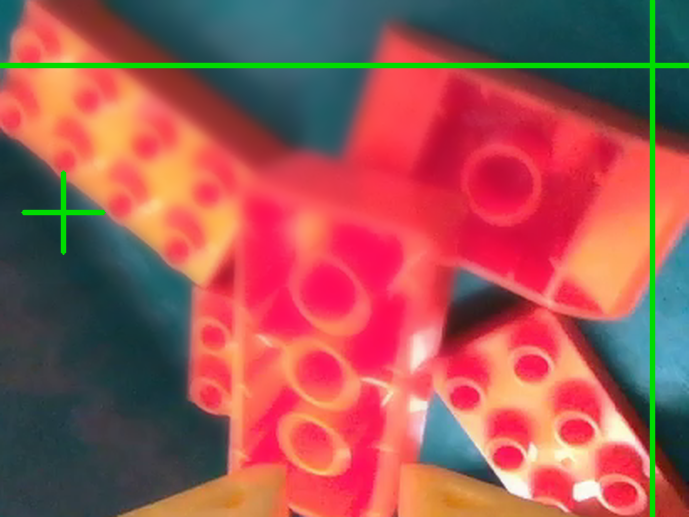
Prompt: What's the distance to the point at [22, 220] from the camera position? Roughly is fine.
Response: 0.16 m

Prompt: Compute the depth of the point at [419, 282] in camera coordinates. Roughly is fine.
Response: 0.09 m

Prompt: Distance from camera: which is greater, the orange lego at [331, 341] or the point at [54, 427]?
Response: The point at [54, 427]

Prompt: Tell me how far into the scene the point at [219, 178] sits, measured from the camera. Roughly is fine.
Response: 0.13 m

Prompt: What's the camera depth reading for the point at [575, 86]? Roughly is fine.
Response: 0.12 m

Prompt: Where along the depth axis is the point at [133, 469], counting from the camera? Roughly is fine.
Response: 0.15 m

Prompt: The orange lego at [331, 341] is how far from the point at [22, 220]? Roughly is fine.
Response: 0.10 m

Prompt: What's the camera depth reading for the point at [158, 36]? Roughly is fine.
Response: 0.15 m

